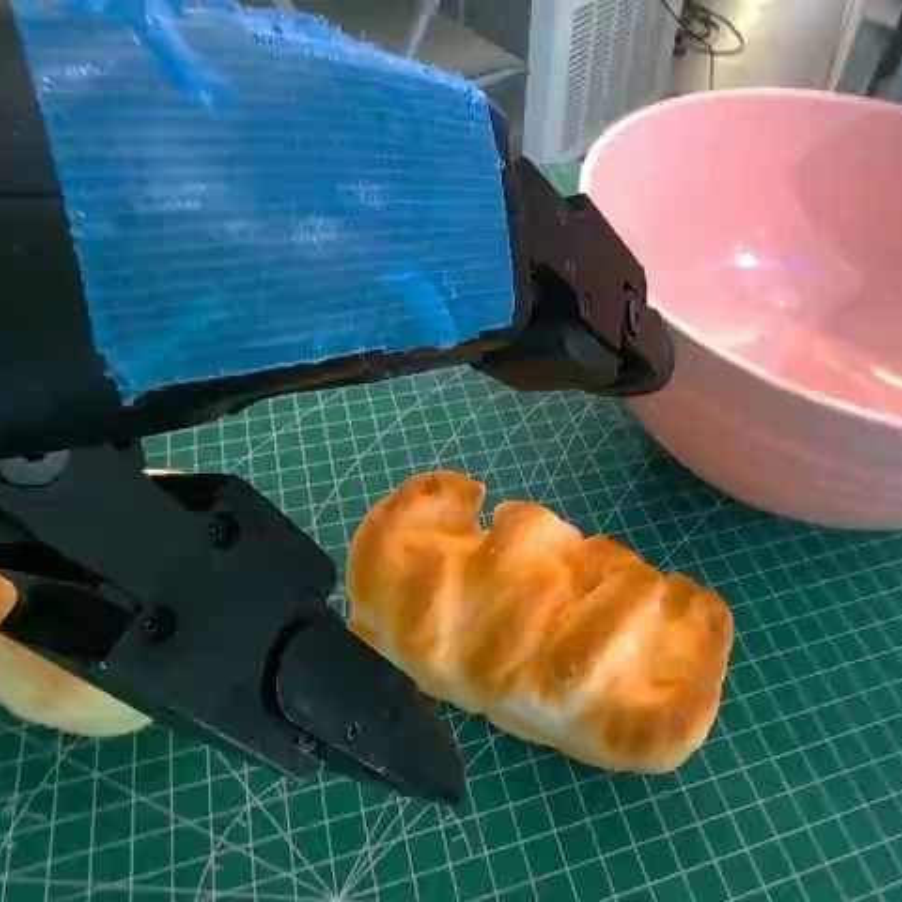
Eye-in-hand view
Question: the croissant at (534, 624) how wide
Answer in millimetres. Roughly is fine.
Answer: 54

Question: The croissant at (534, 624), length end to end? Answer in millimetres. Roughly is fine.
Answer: 105

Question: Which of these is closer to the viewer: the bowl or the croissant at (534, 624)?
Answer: croissant

